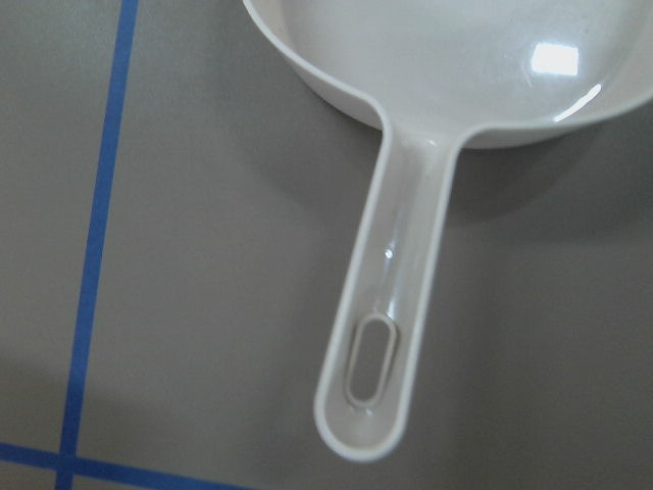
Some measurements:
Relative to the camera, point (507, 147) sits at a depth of 24.7 cm.
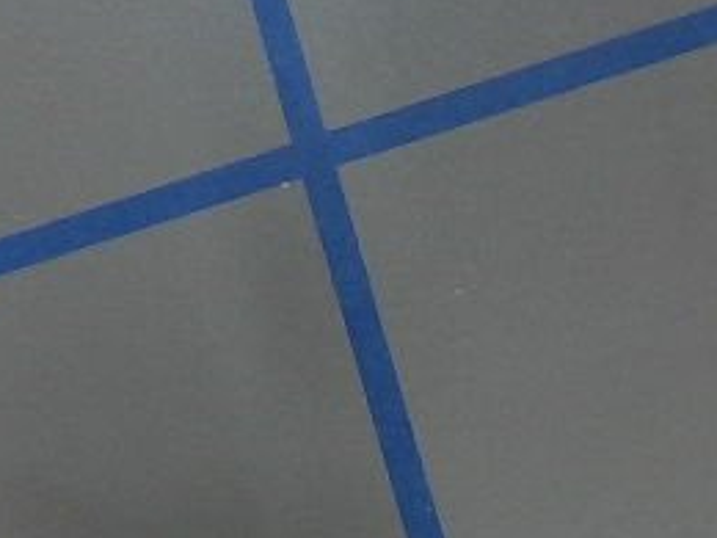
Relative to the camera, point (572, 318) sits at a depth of 34.1 cm.
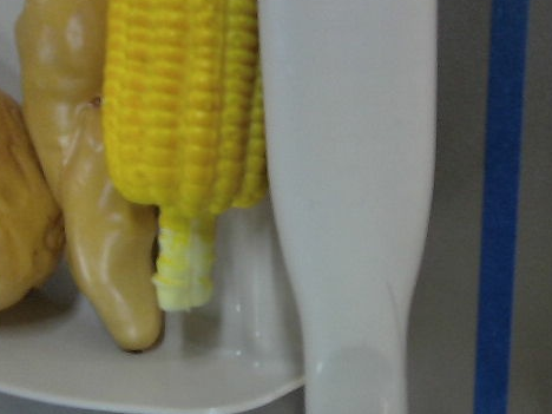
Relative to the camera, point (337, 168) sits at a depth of 12.2 cm.
